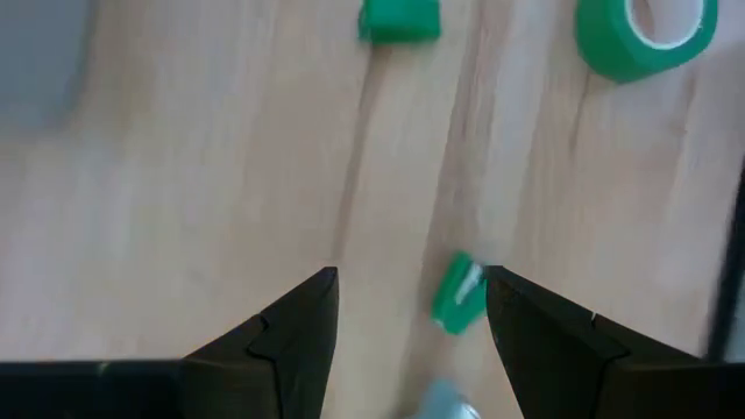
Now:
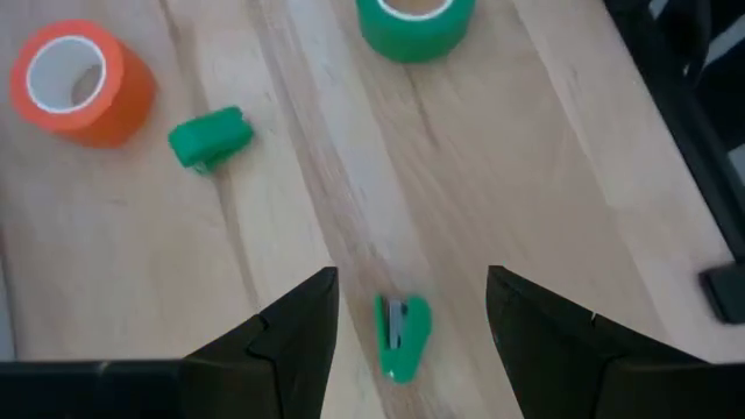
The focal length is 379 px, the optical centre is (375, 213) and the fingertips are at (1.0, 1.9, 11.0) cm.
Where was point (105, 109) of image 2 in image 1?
out of view
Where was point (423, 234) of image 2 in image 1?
[519, 221]
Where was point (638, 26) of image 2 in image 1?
out of view
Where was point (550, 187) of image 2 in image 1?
[626, 241]
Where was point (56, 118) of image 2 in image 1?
out of view
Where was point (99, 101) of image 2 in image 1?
out of view
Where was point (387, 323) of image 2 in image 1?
[462, 280]
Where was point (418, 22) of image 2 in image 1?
[648, 48]
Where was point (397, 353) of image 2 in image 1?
[460, 309]
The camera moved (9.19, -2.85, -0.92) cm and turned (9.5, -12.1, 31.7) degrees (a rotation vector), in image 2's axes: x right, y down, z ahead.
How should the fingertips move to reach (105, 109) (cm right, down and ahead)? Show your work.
Same point in image 1: out of view, so can't triangulate
Depth by eye ≈ 19.2 cm
Right of the camera ≈ -13.9 cm
Down from the camera ≈ -5.3 cm
Offset = (right, down, depth) - fingertips = (-13.9, -5.3, 19.2) - (1.0, 1.9, 11.0) = (-14.9, -7.2, 8.2) cm
Between the fingers? no
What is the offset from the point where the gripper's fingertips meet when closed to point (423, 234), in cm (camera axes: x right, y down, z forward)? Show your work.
Same point in image 1: (519, 221)
Lens distortion: small
Without the rotation = (519, 221) rotated by (-9.5, 12.1, -31.7) degrees = (614, 176)
Disparity in x = 614 - 423 = 191 px
Pixels from centre = 614 - 375 = 239 px
Depth = (focal length · move right - pixels from centre · move ahead) / disparity = (379 · 9.19 - 239 · (-0.92)) / 191 = (3483.01 - (-219.88)) / 191 = 3702.89 / 191 = 19.4 cm
Right of the camera = (x - centre x) · depth / focal length = (423 - 375) · 19.4 / 379 = 2.5 cm
Down from the camera = (y - centre y) · depth / focal length = (234 - 213) · 19.4 / 379 = 1.1 cm
Offset = (right, down, depth) - fingertips = (2.5, 1.1, 19.4) - (1.0, 1.9, 11.0) = (1.5, -0.8, 8.4) cm
Between the fingers? no
